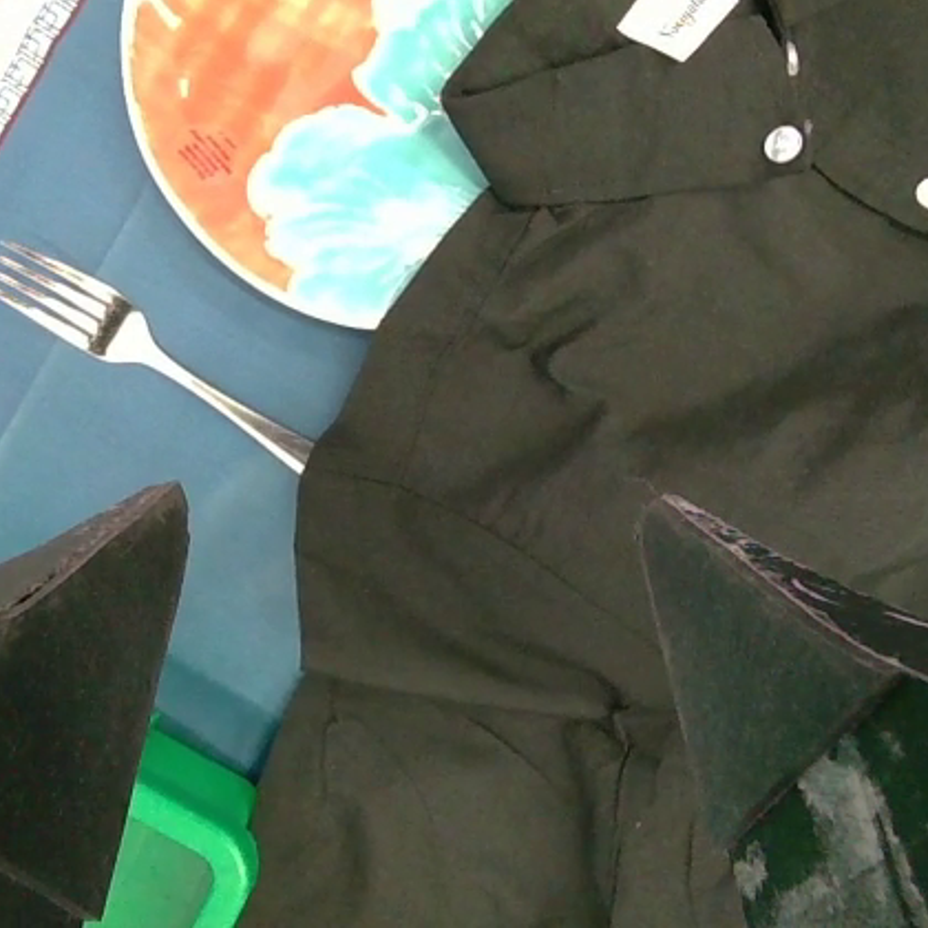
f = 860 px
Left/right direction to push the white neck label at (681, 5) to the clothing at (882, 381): right.
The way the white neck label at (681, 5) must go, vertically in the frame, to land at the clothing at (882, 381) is down.
